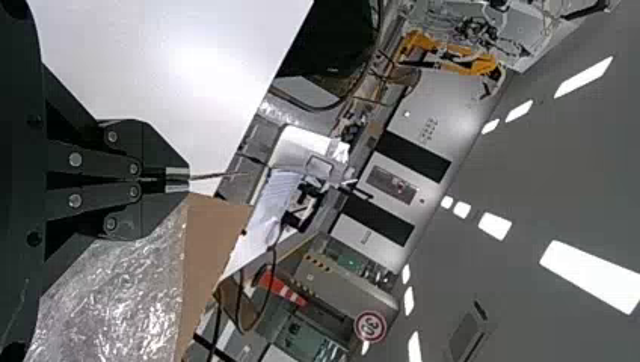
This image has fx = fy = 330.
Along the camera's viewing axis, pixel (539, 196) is 4.039 m out.
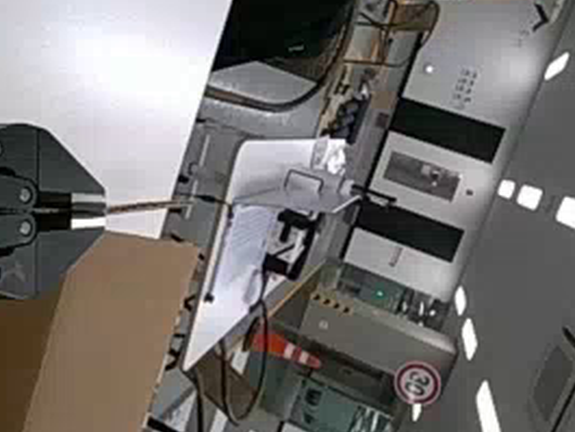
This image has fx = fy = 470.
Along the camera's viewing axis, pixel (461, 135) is 9.325 m out.
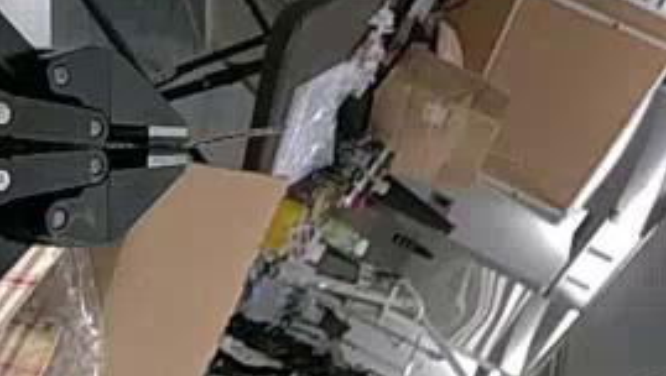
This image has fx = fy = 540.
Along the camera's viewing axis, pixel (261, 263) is 1.245 m out.
